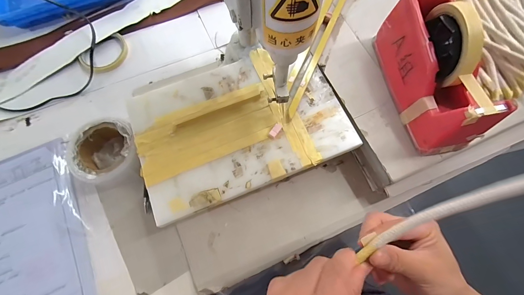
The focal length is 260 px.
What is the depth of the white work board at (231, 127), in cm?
37.7
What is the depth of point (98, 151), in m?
0.378
